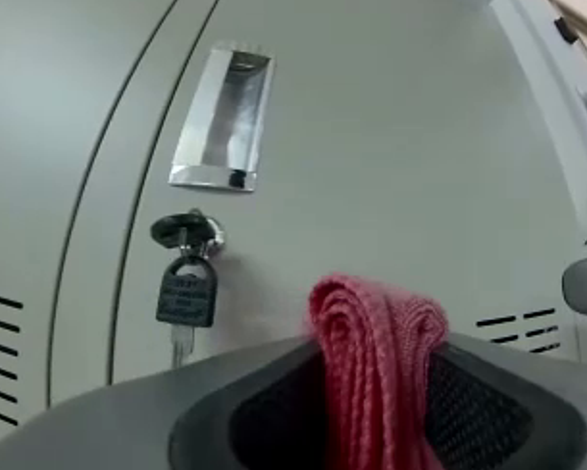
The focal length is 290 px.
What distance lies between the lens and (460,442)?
65 mm

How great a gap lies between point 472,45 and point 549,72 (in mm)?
1366

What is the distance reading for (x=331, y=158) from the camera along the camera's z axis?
154 millimetres

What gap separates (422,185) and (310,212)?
6.8 cm

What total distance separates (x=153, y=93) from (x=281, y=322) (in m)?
0.143

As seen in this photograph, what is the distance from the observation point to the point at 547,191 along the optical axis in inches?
6.33

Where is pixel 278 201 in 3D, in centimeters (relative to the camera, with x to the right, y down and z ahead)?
(-0.8, -1.6, 14.5)

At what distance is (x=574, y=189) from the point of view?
69.8 cm

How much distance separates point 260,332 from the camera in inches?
5.04

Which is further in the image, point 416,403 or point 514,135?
point 514,135

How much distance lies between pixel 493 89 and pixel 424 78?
0.071 m

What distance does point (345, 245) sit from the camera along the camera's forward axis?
141mm

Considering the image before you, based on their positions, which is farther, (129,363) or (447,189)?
(447,189)

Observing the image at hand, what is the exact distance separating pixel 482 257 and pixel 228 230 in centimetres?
13.8

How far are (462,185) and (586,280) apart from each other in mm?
92

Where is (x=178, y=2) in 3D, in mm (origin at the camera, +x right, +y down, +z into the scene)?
(-96, -166, 179)

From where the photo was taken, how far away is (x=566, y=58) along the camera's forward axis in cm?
93.7

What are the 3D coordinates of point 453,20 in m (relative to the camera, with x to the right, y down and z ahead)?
(0.147, -0.210, 0.207)

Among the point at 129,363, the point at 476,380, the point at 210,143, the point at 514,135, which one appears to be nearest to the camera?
the point at 476,380

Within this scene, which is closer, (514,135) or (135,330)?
(135,330)

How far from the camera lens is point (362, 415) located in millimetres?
78

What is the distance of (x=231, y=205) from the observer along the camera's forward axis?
0.143 m

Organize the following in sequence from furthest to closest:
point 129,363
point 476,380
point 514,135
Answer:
point 514,135 > point 129,363 > point 476,380
